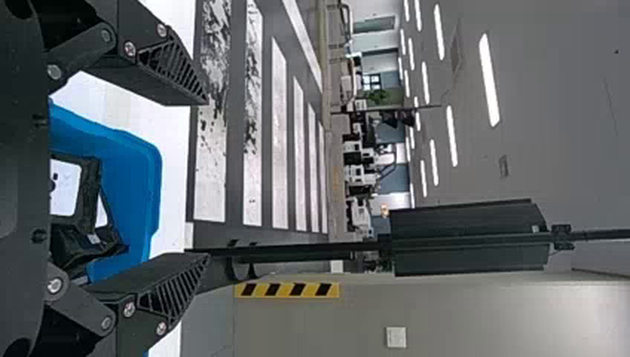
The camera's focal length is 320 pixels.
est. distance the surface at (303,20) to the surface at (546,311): 5.53 meters
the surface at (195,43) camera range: 2.13 meters
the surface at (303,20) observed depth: 5.77 meters
